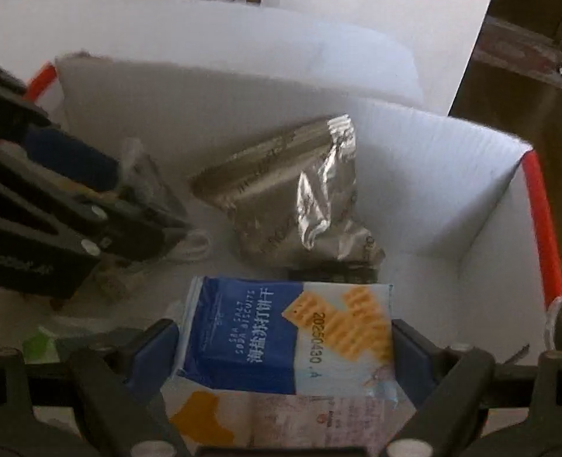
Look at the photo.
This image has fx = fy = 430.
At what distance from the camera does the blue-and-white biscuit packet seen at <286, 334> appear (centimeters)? About 13.3 centimeters.
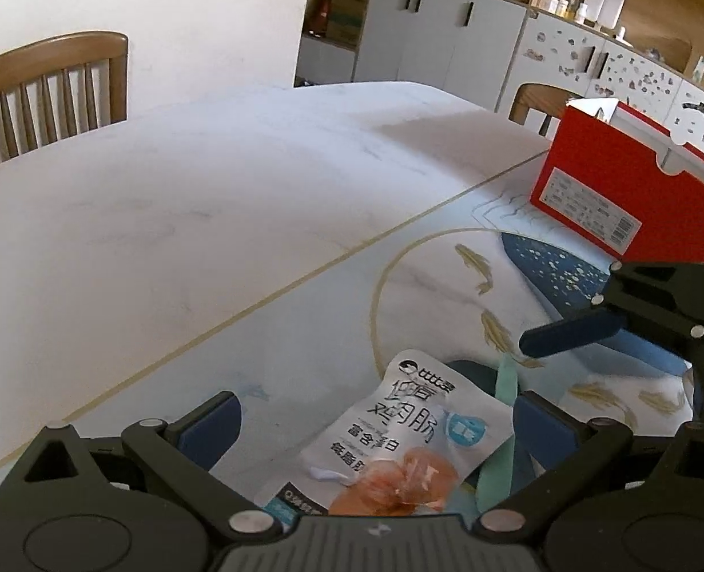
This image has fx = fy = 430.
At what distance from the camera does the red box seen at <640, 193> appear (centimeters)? About 30.9 centimeters.
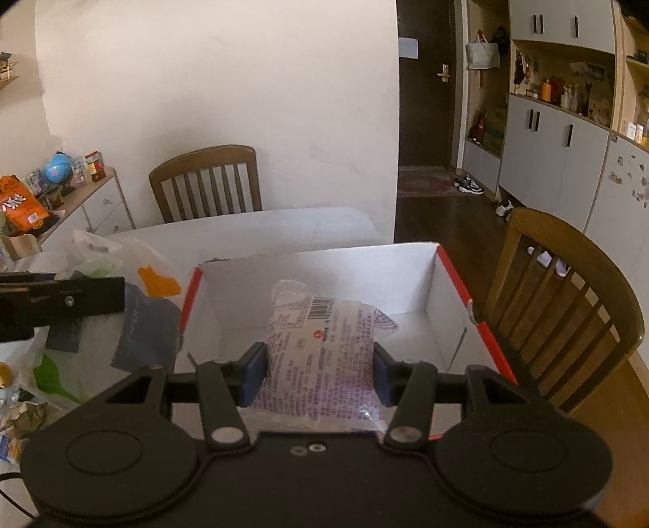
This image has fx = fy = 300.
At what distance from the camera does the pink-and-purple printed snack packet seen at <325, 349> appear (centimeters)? About 12.8 centimeters.
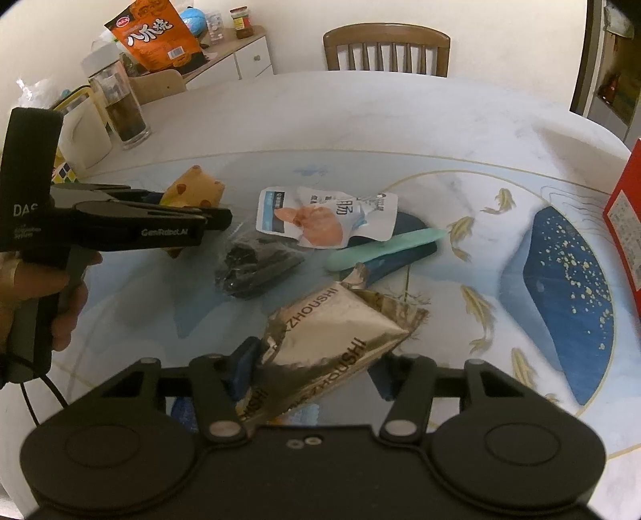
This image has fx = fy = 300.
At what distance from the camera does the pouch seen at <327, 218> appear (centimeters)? About 22.7 centimeters.
